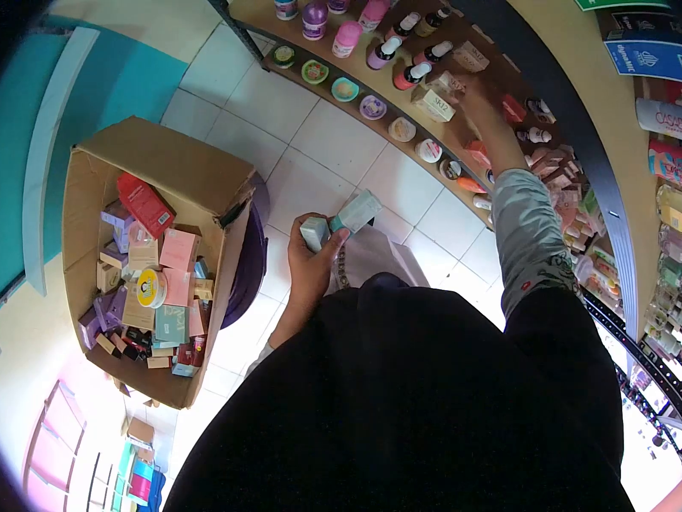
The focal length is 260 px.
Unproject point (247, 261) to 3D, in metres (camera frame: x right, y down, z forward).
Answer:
(-0.211, 0.011, 0.568)

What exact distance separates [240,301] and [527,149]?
755 millimetres

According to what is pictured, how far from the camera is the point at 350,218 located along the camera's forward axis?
346 mm

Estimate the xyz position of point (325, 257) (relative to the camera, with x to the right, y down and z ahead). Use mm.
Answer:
(-20, 2, 344)

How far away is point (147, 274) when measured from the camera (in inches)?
18.07

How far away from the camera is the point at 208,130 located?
79.5cm

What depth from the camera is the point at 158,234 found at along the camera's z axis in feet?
1.476

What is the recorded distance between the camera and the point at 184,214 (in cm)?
49.3

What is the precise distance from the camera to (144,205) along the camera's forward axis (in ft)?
1.372

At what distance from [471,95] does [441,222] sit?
796mm

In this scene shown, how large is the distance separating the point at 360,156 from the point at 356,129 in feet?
0.340

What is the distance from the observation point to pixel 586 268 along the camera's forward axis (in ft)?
1.695

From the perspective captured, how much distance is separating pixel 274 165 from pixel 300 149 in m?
0.111

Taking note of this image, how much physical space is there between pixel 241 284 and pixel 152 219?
25.8 cm

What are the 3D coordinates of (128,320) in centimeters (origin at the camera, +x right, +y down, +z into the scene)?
(-50.0, 14.2, 44.7)

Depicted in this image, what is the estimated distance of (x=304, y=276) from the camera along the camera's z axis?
0.342 meters

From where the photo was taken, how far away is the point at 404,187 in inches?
39.32
